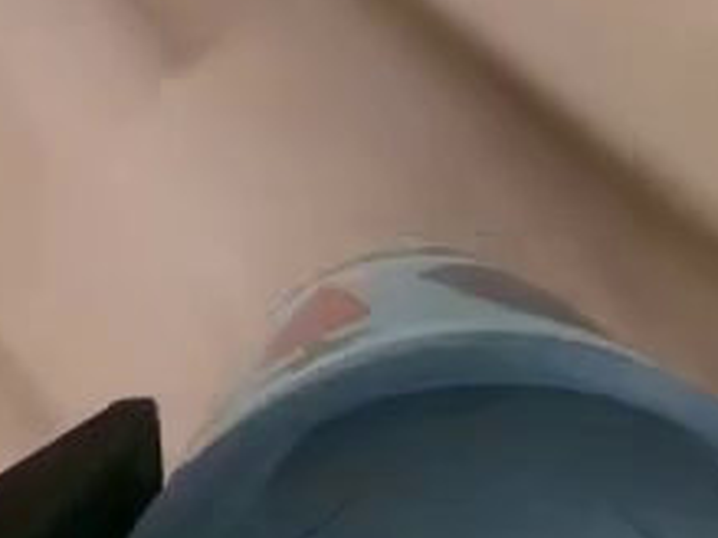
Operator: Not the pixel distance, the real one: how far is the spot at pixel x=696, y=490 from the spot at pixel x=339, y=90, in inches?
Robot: 6.3 inches
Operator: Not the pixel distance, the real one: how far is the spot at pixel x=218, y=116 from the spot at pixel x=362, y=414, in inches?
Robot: 6.3 inches
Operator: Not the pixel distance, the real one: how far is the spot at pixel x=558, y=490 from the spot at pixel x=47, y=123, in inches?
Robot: 7.1 inches
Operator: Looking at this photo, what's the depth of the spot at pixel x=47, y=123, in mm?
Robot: 243 millimetres
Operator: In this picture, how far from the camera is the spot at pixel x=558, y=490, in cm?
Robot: 9.4 centimetres
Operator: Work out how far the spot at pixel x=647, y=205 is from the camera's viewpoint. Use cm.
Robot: 23.7 centimetres
